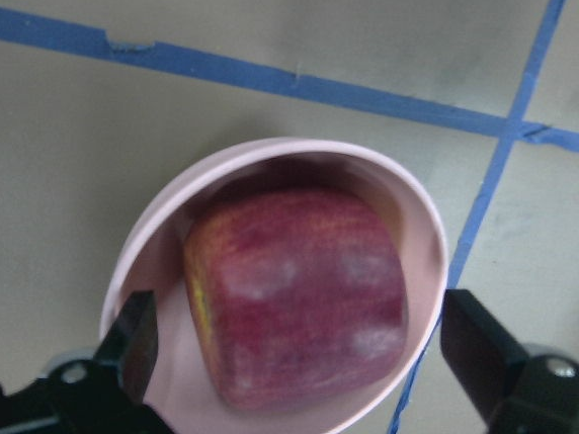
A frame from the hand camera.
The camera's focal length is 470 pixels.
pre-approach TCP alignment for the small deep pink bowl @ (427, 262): 0.048 m to the right; 0.009 m up
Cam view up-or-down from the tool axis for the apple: up
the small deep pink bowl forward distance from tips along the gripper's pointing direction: 0.016 m
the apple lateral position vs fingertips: 0.001 m to the left
